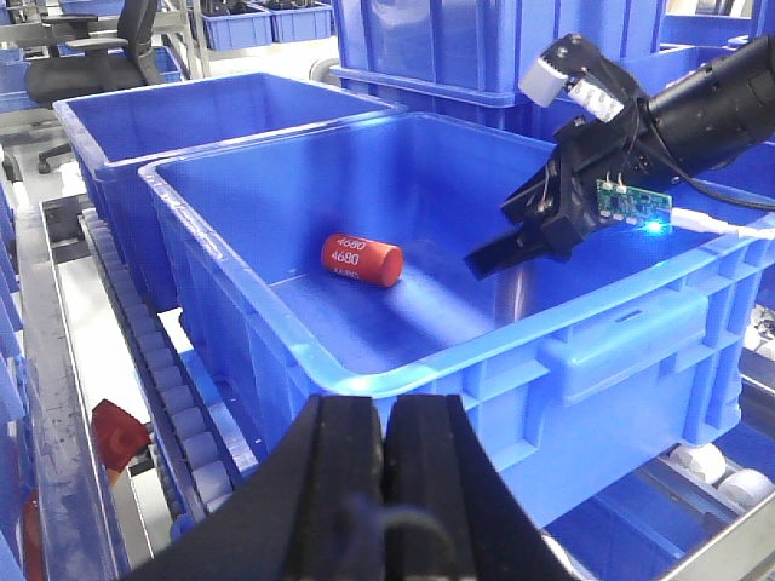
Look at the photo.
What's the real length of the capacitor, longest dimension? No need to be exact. about 9 centimetres
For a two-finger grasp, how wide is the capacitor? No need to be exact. about 4 centimetres
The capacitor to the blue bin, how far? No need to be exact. about 36 centimetres
